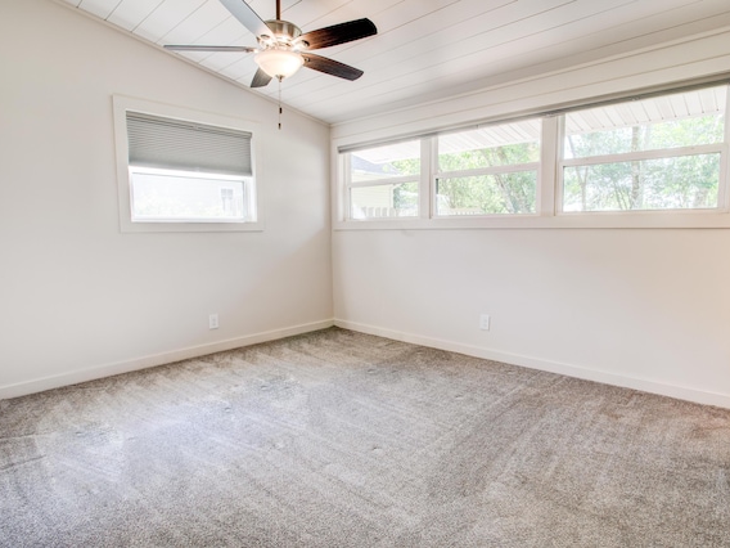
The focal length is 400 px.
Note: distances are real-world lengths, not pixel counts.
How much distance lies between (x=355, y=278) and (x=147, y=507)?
326 centimetres

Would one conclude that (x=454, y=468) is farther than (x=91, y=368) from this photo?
No

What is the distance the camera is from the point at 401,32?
279 cm

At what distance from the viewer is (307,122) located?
15.0ft

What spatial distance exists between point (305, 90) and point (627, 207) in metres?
3.00

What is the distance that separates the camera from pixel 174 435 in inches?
92.1

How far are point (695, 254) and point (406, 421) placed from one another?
7.25 feet

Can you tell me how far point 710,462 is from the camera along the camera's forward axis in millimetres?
1973

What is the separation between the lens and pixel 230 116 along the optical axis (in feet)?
12.8

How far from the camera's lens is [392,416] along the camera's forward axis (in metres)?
2.54

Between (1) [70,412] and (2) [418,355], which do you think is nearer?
(1) [70,412]

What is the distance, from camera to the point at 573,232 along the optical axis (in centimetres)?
308

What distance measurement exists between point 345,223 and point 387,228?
0.67 metres

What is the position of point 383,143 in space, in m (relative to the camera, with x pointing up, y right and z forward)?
(1.42, 0.21, 4.34)

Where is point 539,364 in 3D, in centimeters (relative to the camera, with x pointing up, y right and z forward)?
(-76, 147, 332)

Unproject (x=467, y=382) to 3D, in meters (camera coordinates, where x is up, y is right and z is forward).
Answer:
(-0.84, 0.79, 3.08)

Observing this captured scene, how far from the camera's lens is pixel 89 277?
3.20 m

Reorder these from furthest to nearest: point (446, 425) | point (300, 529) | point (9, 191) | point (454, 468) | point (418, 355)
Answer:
point (418, 355)
point (9, 191)
point (446, 425)
point (454, 468)
point (300, 529)

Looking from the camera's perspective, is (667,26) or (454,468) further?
(667,26)

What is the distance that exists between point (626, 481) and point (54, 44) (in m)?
4.55

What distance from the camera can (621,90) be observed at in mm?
2781

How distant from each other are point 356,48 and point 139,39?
1.83 meters

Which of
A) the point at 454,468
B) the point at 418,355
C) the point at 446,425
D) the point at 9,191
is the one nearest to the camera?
the point at 454,468
